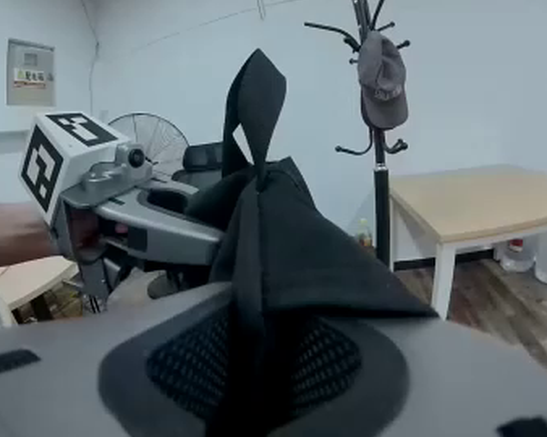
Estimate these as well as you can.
direct distance point 39,177–the coat rack seen at 379,180: 82 cm
depth to point 204,39: 151 cm
point 216,23 / point 385,93 distance: 163 cm
the coat rack seen at 379,180 range from camera: 77 cm
viewer distance to point 411,123: 147 cm
sensor-to-point 89,26 distance: 157 cm
closer one (point 154,73, point 385,93): point 385,93
